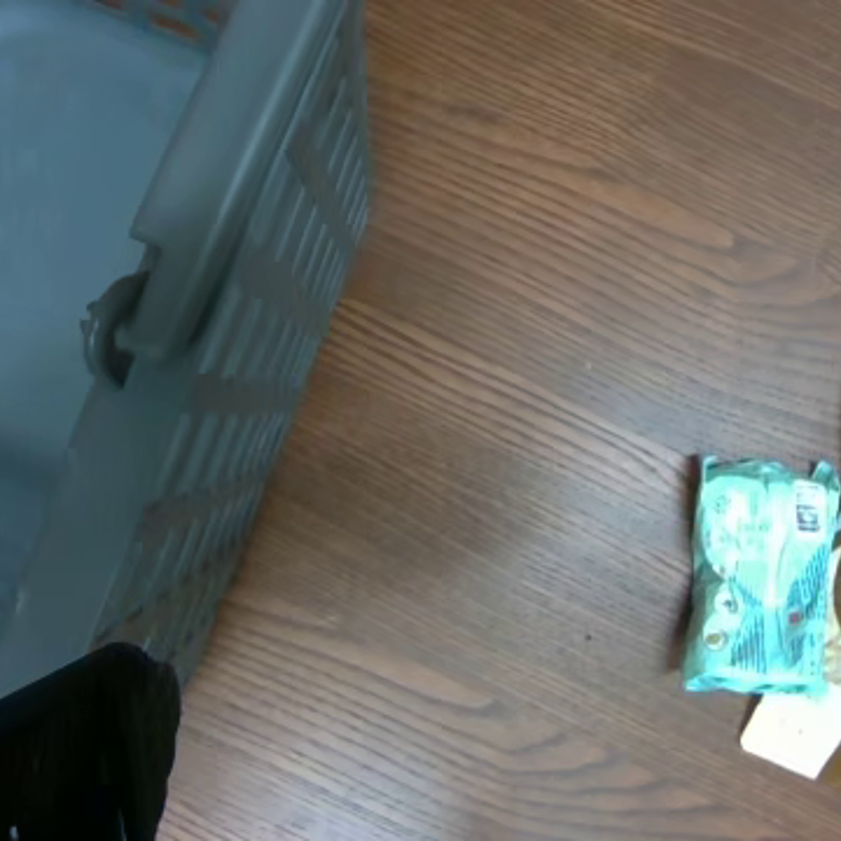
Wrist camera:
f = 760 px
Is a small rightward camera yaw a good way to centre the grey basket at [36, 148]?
No
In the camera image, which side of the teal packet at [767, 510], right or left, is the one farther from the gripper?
Right
